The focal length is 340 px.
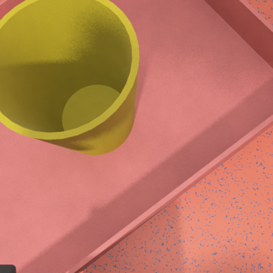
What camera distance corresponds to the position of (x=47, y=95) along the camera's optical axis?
20.5 centimetres

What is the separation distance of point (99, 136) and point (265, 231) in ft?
0.377

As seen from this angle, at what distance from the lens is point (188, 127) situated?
218 mm

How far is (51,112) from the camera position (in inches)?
8.24

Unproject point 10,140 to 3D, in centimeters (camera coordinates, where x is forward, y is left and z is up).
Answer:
(22.8, 8.4, -0.2)

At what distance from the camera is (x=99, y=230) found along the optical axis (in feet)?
0.677

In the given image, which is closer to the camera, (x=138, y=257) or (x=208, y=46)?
(x=138, y=257)

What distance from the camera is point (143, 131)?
0.220 m

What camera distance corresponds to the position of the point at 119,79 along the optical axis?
20.5 cm

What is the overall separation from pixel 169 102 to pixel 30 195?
0.350ft

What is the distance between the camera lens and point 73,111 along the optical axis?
0.735 ft

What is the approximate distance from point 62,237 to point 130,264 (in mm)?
44

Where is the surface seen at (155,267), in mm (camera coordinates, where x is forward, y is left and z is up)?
(201, -11, -77)

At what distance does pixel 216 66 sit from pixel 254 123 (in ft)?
0.147

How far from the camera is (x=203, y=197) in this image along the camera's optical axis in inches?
8.21
